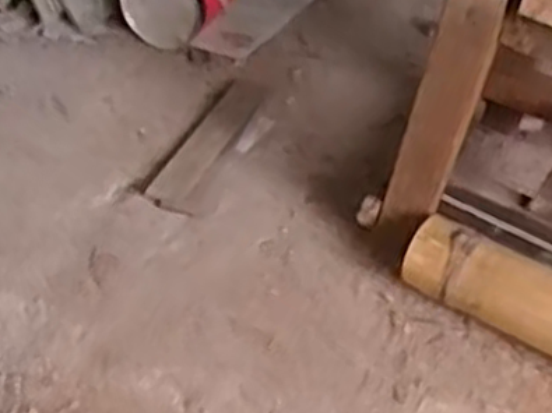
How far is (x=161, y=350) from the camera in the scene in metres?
1.135

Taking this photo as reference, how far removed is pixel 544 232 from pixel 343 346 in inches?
10.87

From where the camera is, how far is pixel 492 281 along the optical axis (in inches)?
44.88

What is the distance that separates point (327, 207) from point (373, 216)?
0.332 ft

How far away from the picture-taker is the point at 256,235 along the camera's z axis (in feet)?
4.243

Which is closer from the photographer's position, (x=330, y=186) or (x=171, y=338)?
(x=171, y=338)

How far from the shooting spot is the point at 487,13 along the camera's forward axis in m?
1.046

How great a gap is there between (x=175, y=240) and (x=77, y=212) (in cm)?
14.5

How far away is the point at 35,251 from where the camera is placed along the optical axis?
123.2cm

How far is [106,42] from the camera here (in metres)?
1.654

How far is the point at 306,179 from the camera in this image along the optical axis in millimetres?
1386

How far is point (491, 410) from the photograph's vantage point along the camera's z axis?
108.4cm

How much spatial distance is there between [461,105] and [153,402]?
19.44 inches

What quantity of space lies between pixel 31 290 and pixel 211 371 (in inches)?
10.07

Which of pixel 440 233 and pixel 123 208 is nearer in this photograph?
pixel 440 233

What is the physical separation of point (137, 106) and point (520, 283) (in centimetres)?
69.8

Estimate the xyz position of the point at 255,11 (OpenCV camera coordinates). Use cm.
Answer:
(-4.0, -35.6, 177.1)

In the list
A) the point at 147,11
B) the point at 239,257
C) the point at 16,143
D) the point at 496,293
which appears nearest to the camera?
the point at 496,293

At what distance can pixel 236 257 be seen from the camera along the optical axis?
126.3 cm

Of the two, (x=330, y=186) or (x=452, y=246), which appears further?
(x=330, y=186)

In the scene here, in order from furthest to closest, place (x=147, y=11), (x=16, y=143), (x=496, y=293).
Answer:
(x=147, y=11)
(x=16, y=143)
(x=496, y=293)

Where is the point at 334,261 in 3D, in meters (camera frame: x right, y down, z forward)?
(0.076, 0.073, 1.260)

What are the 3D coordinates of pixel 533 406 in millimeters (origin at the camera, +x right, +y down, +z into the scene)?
(290, 227, 1095)
